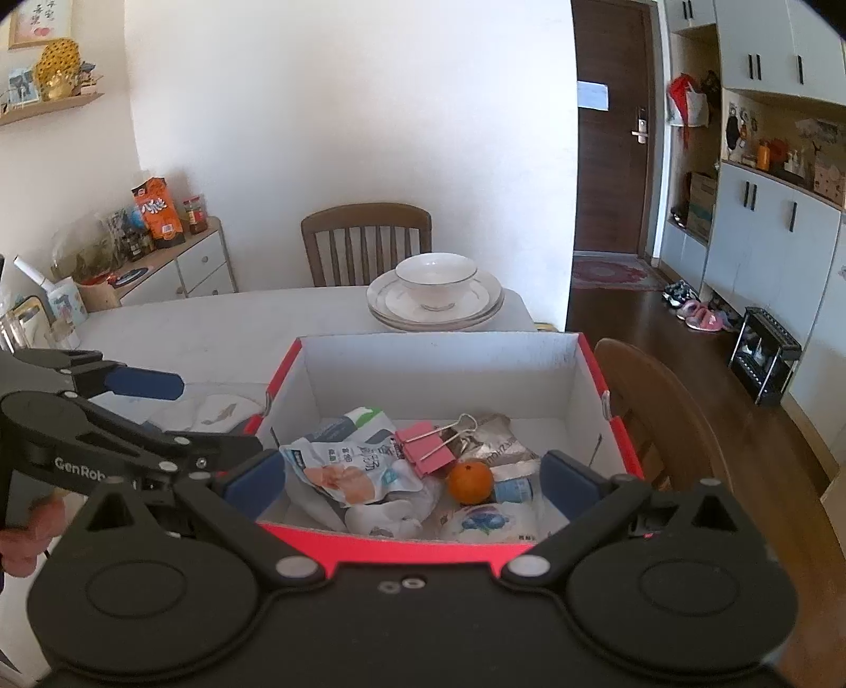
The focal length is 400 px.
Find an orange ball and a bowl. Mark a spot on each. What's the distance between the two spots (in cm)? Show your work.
Orange ball: at (468, 481), depth ≈ 29.2 cm
Bowl: at (436, 280), depth ≈ 55.3 cm
Difference in the image plane ≈ 20.8 cm
Depth difference = 55.3 − 29.2 = 26.1 cm
Total distance = √(difference in the image plane² + depth difference²) = √(20.8² + 26.1²) = 33.4 cm
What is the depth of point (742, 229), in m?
1.492
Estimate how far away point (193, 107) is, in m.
1.038
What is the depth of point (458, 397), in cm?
39.9
